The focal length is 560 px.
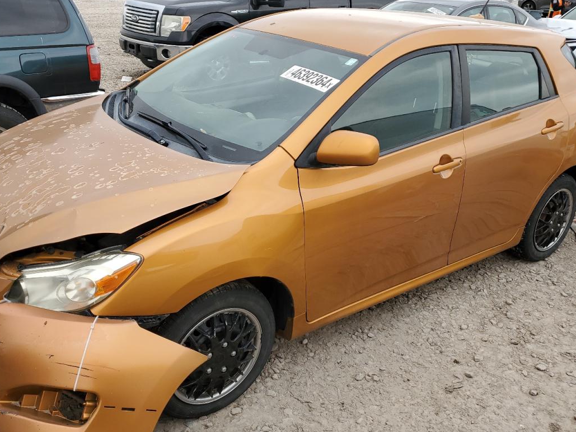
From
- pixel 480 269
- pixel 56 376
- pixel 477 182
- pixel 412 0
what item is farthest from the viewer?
pixel 412 0

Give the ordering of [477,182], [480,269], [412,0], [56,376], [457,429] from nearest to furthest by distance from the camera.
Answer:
1. [56,376]
2. [457,429]
3. [477,182]
4. [480,269]
5. [412,0]

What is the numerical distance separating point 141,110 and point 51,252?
1.20 m

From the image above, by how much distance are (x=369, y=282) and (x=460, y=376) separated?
0.74 m

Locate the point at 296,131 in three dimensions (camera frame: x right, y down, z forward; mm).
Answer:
(38, -393, 2629)

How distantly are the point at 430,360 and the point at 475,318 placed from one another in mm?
610

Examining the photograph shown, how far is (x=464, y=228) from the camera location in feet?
11.3

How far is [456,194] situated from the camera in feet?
10.6

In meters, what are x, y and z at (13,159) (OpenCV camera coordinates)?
(-1.32, -0.27, 2.66)

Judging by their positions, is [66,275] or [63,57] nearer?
[66,275]

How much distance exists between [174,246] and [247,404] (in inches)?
41.3

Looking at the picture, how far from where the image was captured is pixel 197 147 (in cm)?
267

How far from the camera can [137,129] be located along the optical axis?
291 centimetres

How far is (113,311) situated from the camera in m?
2.06

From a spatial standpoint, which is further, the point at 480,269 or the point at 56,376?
the point at 480,269

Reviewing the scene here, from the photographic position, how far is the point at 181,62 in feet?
11.6

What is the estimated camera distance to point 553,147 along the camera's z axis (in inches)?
149

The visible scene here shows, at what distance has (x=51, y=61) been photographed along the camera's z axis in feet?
15.9

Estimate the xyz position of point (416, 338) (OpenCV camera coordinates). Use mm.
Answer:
(780, 742, 3412)

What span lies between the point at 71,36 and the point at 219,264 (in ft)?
12.0

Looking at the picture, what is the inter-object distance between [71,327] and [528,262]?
3.55 meters

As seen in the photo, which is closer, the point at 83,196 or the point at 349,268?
the point at 83,196

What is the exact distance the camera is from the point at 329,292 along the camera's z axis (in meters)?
2.84
